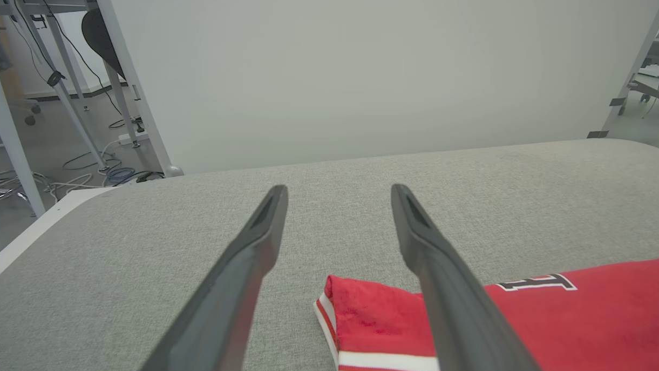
Which is the far one, the spot at (129, 263) or the spot at (544, 160)?
Answer: the spot at (544, 160)
Which is the far one, the spot at (567, 152) or the spot at (414, 302)?
Answer: the spot at (567, 152)
Which is the far one, the spot at (594, 6) or the spot at (271, 221)?
Answer: the spot at (594, 6)
Using depth, how far is the spot at (544, 160) from the spot at (271, 221)? Answer in inches.
Answer: 20.1 inches
What depth does the camera see the spot at (357, 258) at? Answer in inches.
Answer: 10.4 inches
